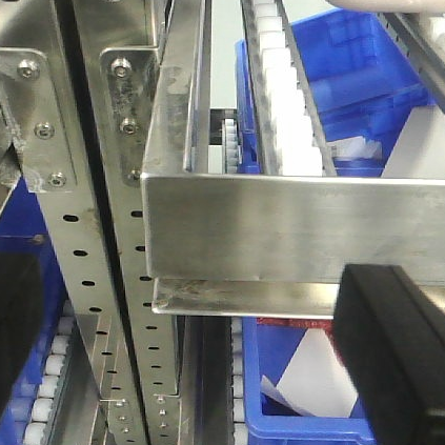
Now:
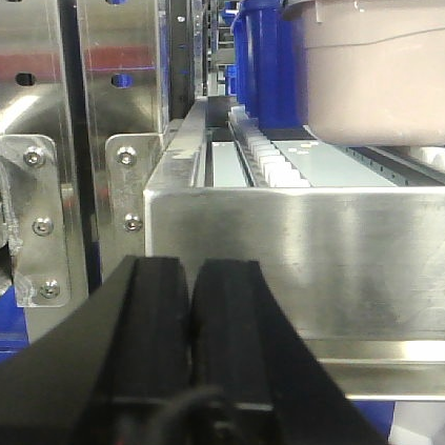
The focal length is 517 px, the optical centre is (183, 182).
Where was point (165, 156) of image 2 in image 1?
[161, 84]
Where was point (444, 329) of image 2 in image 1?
hidden
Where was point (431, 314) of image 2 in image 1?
hidden
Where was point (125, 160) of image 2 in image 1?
[120, 73]
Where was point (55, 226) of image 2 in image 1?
[55, 130]
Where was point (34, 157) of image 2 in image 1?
[27, 71]
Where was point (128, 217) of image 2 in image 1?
[126, 122]
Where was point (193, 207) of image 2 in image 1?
[188, 190]
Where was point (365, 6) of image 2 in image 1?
out of view
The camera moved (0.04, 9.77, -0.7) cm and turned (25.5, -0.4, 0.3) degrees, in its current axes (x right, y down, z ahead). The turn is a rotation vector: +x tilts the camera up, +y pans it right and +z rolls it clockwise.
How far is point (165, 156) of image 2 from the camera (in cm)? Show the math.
Match in image 1: (161, 84)
Lens distortion: small
With the camera's turn undone = (161, 84) rotated by (-25.5, 0.4, -0.3) degrees = (164, 318)
Disparity in y = 318 - 156 = 162 px
Pixels from centre = 318 - 182 = 136 px
Depth = (focal length * move down - pixels from centre * move ahead) / disparity = (517 * 9.77 - 136 * (-0.7)) / 162 = (5051.09 - (-95.2)) / 162 = 5146.29 / 162 = 31.8 cm
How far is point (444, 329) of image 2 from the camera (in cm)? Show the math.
Match in image 1: hidden, so can't triangulate
Depth ≈ 23.2 cm
